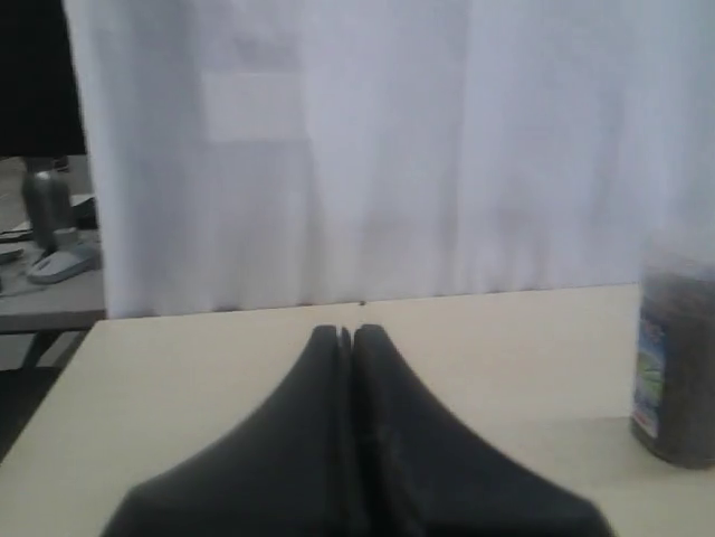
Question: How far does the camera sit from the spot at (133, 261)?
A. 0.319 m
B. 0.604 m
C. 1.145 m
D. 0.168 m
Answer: B

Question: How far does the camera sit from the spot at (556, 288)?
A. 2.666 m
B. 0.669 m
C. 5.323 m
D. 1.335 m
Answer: B

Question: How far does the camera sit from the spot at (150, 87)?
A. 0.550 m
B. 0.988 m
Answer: A

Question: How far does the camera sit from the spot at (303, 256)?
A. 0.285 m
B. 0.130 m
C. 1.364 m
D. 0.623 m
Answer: D

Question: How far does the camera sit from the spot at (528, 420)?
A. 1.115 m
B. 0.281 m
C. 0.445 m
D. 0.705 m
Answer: C

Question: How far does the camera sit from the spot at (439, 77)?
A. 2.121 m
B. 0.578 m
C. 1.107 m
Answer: B

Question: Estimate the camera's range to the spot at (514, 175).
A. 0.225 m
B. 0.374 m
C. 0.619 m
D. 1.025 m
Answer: C

